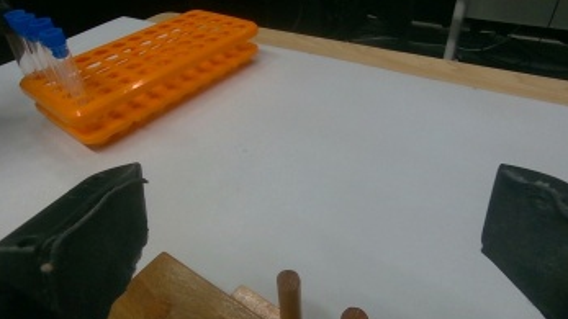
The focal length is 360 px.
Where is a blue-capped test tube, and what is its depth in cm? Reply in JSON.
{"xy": [64, 72], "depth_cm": 29.5}
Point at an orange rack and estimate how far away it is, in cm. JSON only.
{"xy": [151, 67], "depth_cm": 36.1}
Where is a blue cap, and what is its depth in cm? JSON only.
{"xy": [53, 38], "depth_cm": 27.4}
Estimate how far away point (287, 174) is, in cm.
29.5
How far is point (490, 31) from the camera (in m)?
1.83
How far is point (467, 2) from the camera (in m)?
1.46
